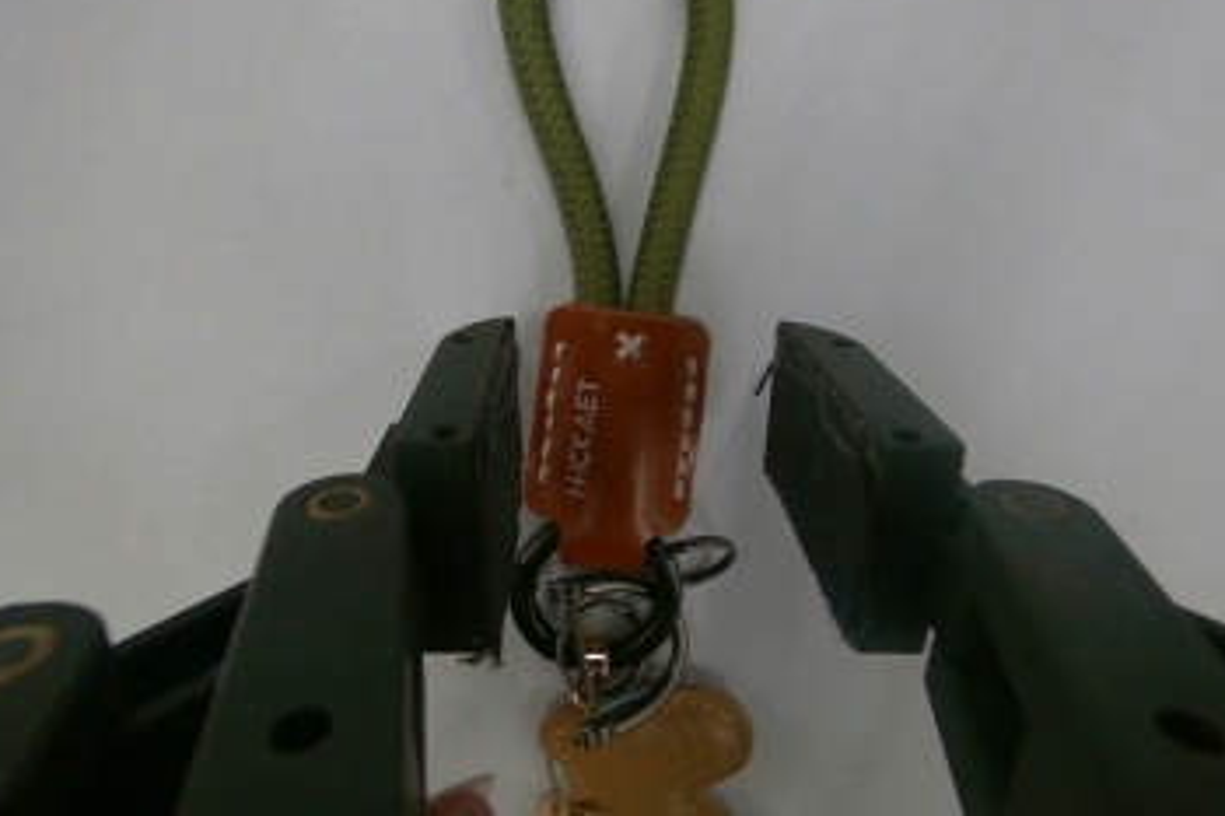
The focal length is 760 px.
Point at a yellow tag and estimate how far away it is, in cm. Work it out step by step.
Position in the image: (642, 775)
Edge pixels: (547, 751), (750, 751)
Span in pixels = 750 − 547 = 203 px
True span ≈ 3.5 cm
Distance = focal length × true span ÷ span in pixels = 760 × 3.5 ÷ 203 = 13.1 cm
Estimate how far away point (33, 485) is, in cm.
12.2
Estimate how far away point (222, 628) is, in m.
0.07
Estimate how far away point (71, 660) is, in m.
0.06
